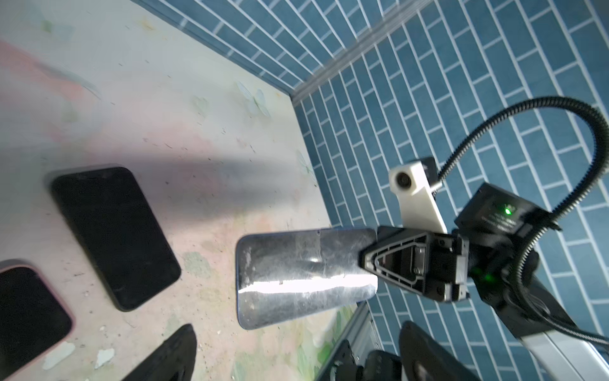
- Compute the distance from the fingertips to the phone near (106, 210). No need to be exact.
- approx. 264 millimetres
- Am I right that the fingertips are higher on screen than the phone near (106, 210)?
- no
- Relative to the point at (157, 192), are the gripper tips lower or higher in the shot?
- lower
